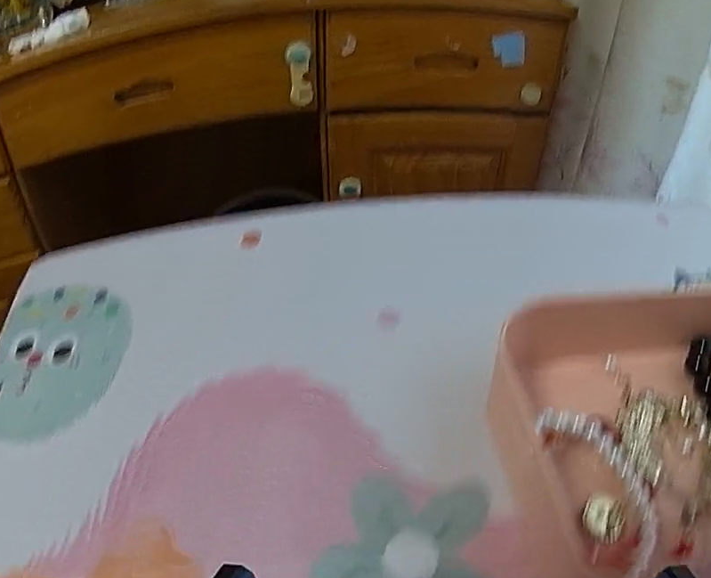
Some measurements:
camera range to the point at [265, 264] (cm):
33
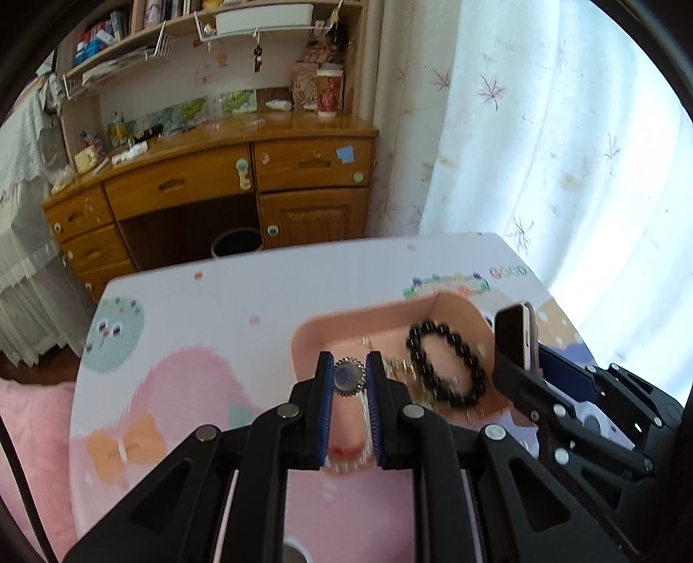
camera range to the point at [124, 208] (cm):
58
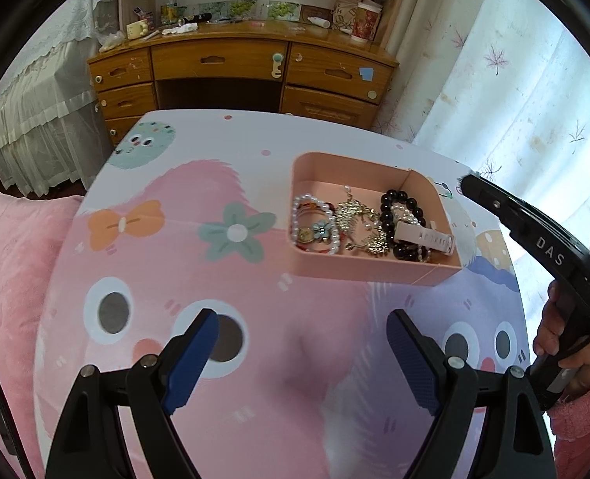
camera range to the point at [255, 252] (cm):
23
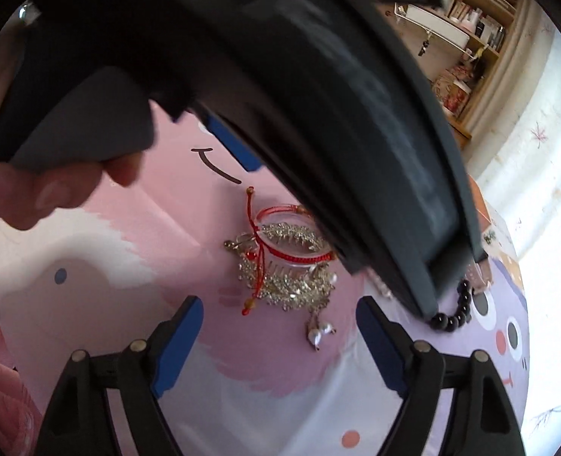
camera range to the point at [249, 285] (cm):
13
